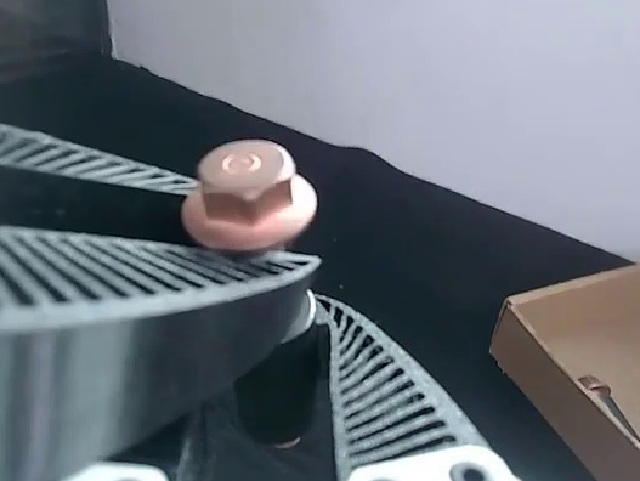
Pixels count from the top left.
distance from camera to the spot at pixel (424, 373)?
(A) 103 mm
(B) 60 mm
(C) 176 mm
A
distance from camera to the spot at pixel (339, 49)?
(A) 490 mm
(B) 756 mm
A
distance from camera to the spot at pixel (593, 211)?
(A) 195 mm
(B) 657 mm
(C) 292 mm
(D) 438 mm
D
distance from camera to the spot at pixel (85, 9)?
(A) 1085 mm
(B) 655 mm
B
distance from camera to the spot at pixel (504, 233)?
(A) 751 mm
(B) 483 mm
B
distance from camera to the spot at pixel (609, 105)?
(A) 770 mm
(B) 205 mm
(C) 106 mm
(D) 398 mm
D
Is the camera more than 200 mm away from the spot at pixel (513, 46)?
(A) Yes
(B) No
A
